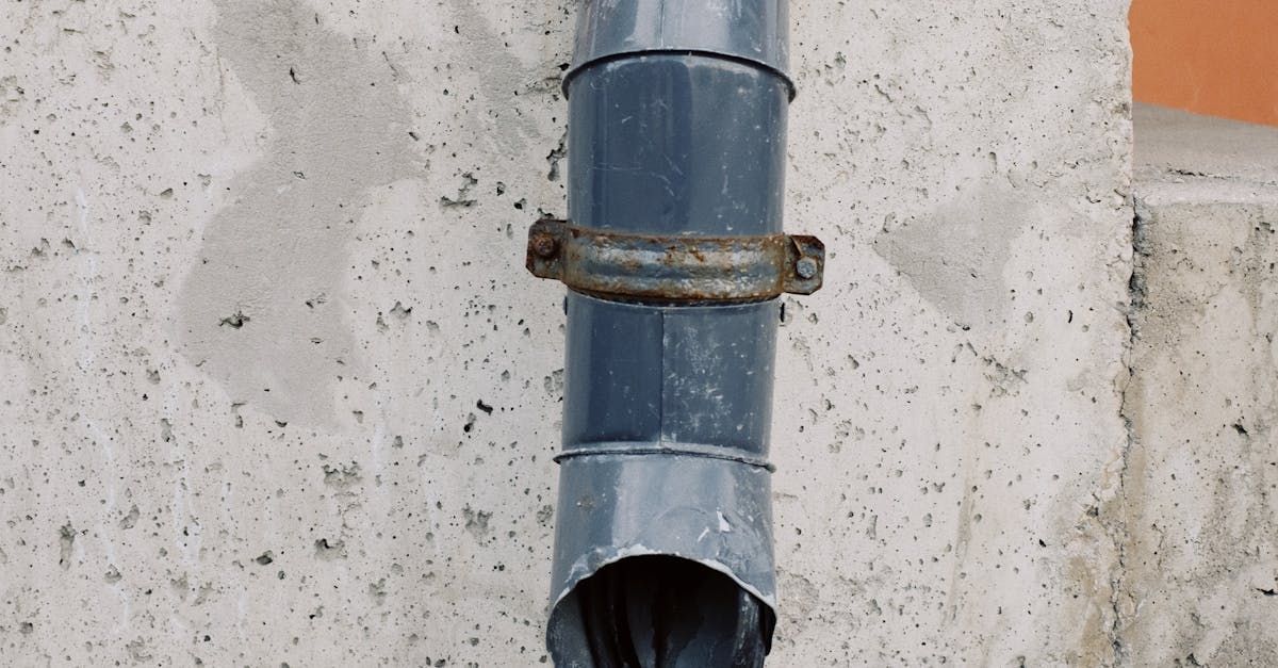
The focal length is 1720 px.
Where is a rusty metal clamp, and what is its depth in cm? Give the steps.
Pixel: (675, 265)
Endpoints: (529, 258), (823, 273)
Span in the image = √((823 - 529)² + (273 - 258)²) = 294 px
Real span ≈ 15.0 cm
Depth = focal length · real span / span in the image = 1720 · 15.0 / 294 = 87.8 cm
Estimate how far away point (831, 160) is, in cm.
111.2
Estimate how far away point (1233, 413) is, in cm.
119.9
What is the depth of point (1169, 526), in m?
1.20
